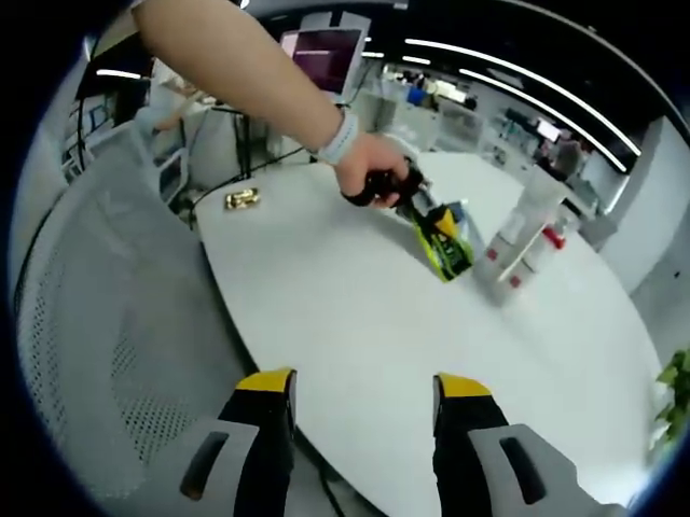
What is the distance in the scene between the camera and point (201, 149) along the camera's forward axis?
114.1 cm

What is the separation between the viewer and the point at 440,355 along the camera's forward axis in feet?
0.739

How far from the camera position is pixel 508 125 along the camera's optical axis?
11.351 feet

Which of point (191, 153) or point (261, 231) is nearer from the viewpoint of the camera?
point (261, 231)

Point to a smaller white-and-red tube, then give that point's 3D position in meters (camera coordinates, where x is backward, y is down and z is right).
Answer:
[539, 254], at (-0.218, -0.018, 0.222)

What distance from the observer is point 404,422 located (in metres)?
0.172

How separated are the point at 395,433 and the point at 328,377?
0.082 m

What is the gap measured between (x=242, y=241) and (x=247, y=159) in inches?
58.08

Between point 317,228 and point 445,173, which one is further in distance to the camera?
point 445,173

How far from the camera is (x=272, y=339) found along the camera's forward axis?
20.6cm

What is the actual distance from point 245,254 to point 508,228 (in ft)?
1.141

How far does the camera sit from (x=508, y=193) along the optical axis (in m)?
0.662

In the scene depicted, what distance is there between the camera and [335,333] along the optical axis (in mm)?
225

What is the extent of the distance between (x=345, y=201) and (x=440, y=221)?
171mm

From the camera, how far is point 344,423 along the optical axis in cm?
16.6

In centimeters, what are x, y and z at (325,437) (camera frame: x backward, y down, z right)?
(-15.4, 14.3, -2.9)

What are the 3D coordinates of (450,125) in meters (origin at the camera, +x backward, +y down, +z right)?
(-1.597, -1.263, 0.793)

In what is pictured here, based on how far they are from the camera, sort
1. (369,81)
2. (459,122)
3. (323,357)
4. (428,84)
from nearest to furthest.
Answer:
(323,357) → (459,122) → (369,81) → (428,84)

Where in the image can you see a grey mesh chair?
(97, 322)
